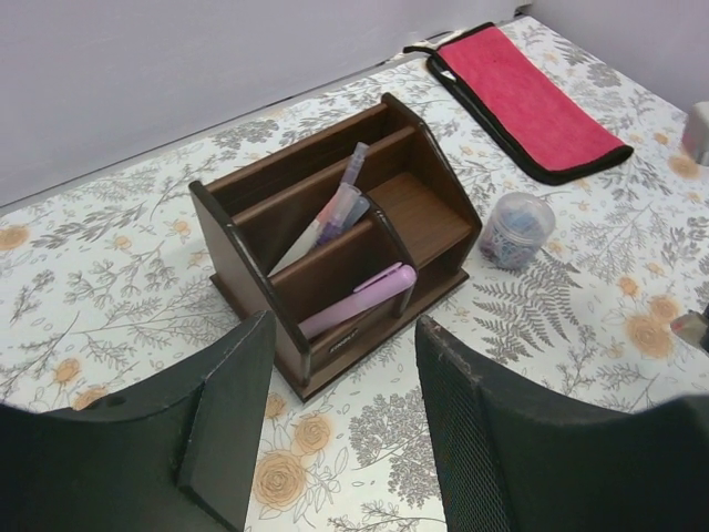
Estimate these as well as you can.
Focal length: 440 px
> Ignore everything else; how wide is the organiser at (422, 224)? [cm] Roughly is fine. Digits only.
22
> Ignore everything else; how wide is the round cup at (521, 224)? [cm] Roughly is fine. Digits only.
6
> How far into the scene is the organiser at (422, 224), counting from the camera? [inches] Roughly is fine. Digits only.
14
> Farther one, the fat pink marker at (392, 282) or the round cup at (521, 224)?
round cup
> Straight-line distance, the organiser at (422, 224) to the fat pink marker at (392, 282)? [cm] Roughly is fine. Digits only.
7
